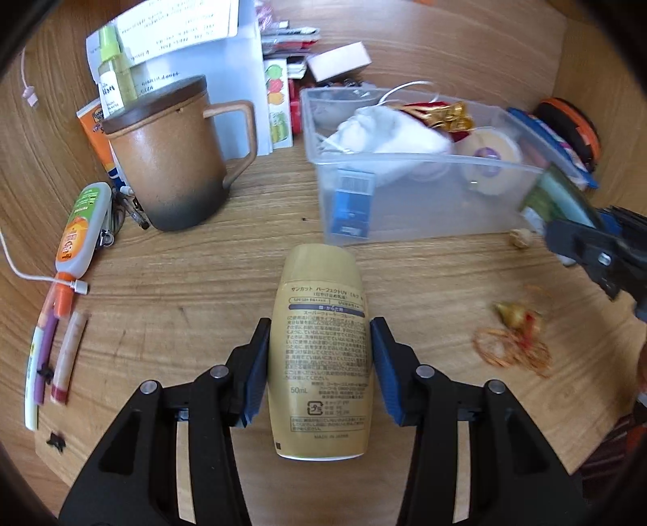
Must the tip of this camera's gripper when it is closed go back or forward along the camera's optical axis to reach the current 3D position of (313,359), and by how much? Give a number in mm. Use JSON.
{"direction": "back", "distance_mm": 39}

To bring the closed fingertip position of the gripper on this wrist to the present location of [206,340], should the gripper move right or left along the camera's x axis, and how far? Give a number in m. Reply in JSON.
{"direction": "left", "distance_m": 0.071}

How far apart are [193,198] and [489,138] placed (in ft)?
0.868

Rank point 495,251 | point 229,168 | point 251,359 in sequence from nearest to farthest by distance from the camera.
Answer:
point 251,359 → point 495,251 → point 229,168

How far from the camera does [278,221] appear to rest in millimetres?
194

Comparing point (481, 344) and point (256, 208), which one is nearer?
point (481, 344)

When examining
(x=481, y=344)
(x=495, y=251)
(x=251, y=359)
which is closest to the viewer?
(x=251, y=359)

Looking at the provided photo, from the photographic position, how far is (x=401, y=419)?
64 mm

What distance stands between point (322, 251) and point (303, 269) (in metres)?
0.014

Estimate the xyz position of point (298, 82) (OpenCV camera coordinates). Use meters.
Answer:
(-0.029, -0.211, 0.234)

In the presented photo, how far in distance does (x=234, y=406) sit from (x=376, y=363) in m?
0.060

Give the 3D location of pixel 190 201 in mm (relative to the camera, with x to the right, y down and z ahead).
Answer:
(-104, -49, 172)

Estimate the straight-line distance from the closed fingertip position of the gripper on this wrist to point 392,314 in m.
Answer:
0.044

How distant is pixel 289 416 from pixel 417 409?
5.0cm

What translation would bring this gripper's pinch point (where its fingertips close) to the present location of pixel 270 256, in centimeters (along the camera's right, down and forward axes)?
(-3.7, -4.0, 4.2)

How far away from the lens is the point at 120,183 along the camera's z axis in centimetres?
22.7

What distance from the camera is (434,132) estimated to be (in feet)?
0.507

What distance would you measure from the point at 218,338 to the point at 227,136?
21.8 centimetres

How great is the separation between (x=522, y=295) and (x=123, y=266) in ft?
1.095

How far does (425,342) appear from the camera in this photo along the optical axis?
0.132m

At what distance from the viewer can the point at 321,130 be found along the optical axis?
0.243m

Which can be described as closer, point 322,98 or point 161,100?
point 161,100

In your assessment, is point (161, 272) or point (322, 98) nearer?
point (161, 272)

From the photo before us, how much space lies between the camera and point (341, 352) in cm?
9.5

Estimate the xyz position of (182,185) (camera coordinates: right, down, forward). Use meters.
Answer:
(-0.105, -0.058, 0.158)

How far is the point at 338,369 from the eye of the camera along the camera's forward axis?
0.300 ft

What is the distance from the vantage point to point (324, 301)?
0.343 ft
